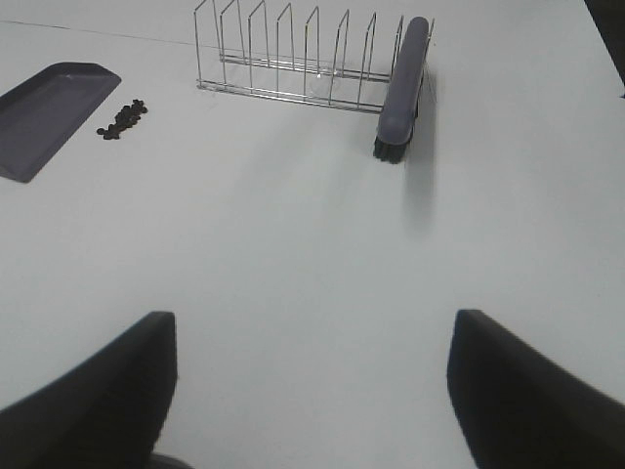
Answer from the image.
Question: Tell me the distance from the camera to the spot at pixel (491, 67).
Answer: approx. 71.0 cm

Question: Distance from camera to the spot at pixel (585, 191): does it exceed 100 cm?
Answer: no

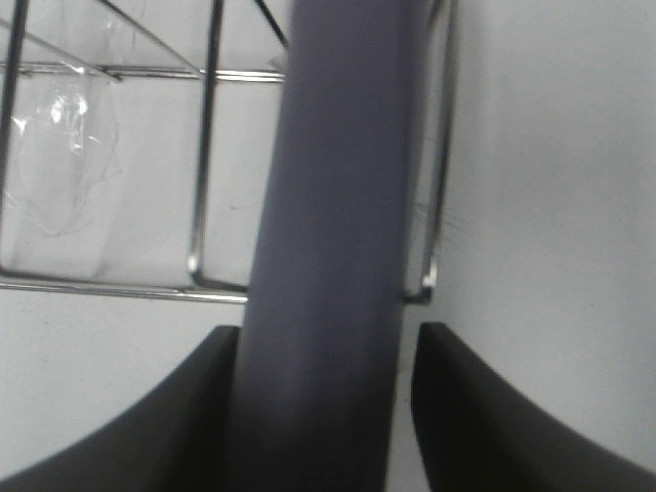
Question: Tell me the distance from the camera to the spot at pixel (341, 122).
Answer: approx. 9.2 cm

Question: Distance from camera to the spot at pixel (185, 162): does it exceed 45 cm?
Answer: no

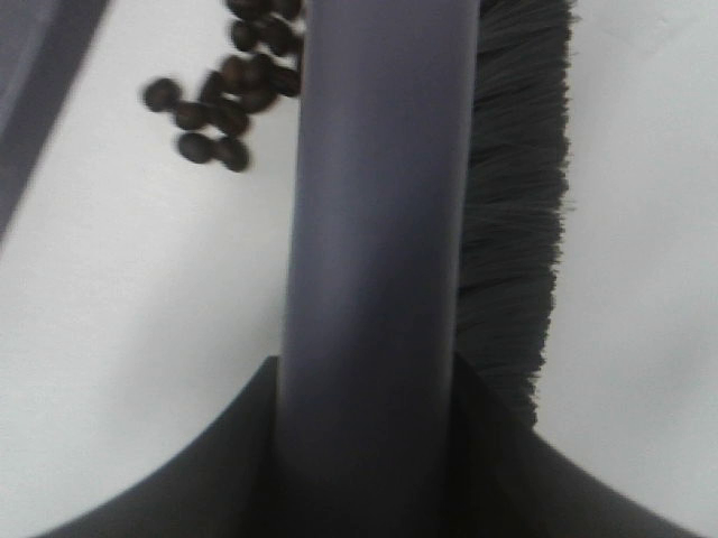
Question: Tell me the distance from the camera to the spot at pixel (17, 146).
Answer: approx. 13.4 cm

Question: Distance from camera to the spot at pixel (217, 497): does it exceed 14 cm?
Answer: no

